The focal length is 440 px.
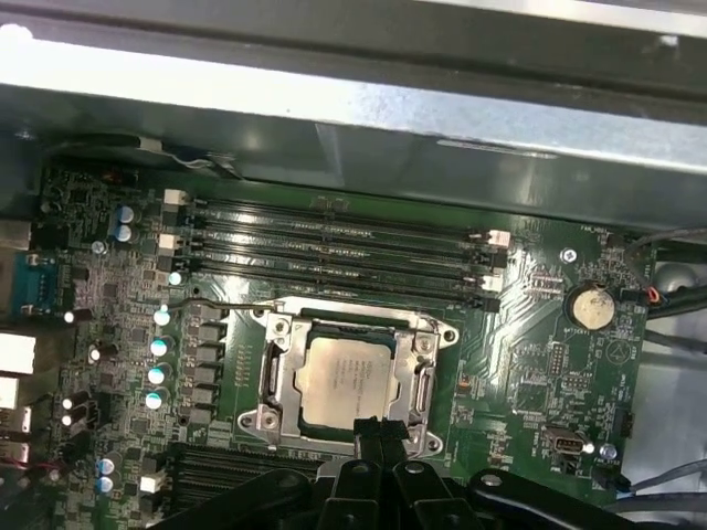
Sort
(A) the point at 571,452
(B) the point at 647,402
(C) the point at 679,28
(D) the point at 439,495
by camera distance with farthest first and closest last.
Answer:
1. (B) the point at 647,402
2. (A) the point at 571,452
3. (D) the point at 439,495
4. (C) the point at 679,28

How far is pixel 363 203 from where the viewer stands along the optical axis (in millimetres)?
214

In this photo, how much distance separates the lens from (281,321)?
0.692 ft

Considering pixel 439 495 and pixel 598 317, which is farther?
pixel 598 317

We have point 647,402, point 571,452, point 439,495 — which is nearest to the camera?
point 439,495

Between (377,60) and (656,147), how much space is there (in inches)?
1.73

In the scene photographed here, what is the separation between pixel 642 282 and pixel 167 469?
0.242 meters

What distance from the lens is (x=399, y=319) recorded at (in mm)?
215

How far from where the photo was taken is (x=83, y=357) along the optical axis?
22.0 centimetres

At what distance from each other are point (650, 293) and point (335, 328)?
0.478 feet

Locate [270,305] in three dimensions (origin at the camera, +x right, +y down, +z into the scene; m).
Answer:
(-0.041, 0.017, 0.215)

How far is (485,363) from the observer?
219 millimetres

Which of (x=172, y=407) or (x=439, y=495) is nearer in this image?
(x=439, y=495)

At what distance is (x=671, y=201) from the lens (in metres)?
0.141

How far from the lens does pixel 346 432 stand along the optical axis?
21.7 centimetres

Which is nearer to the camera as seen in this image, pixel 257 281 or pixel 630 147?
pixel 630 147

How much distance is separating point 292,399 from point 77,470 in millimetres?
121

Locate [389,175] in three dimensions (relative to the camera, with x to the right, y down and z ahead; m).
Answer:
(0.014, -0.036, 0.165)

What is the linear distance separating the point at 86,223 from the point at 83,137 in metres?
0.074

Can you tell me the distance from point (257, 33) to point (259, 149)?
10.0cm

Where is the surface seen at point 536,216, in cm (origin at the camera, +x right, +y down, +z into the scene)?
(8.9, -2.6, 21.1)

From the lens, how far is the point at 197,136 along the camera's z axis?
15.4cm

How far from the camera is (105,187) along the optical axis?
0.709 feet
